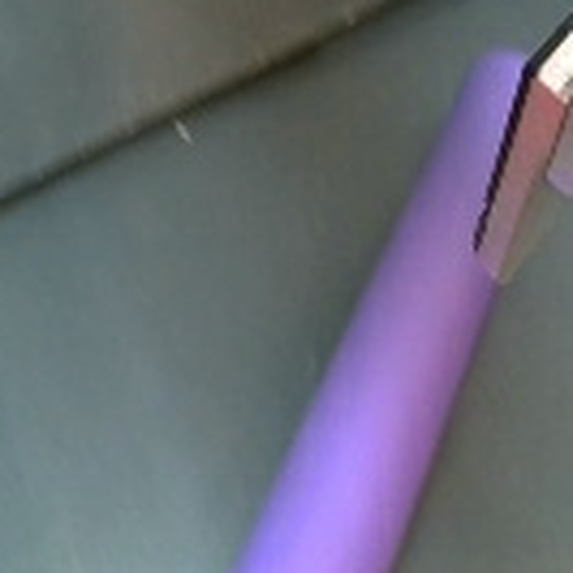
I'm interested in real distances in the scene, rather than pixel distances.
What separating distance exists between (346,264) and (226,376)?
0.048 meters

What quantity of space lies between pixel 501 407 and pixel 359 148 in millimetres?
85

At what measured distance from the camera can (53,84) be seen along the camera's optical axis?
0.742 ft

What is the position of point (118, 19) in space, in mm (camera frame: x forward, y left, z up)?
(230, 58, 70)

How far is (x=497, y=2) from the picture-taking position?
27.2 cm

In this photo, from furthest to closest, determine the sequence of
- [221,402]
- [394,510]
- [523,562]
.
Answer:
1. [221,402]
2. [523,562]
3. [394,510]

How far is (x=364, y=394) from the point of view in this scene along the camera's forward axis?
0.544 feet

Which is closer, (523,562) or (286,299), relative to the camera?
(523,562)

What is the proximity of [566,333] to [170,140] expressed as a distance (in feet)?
0.471

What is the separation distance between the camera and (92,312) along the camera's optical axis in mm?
216

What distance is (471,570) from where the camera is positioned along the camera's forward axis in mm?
180

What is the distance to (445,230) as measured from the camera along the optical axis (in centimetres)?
18.5

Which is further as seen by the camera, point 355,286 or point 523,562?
point 355,286

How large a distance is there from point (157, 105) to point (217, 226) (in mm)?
42

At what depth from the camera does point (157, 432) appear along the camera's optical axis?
7.81 inches

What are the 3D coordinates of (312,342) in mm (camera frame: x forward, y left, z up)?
(209, -8, -12)

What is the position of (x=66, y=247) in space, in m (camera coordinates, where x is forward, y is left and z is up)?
(0.227, 0.073, 0.010)

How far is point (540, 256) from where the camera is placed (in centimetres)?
22.0

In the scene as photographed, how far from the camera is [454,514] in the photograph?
0.611ft

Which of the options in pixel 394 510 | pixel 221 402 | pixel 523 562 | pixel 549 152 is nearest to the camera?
pixel 549 152

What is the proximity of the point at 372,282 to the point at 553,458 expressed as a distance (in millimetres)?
64

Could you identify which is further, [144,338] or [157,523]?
[144,338]

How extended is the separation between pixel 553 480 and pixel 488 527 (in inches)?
0.86
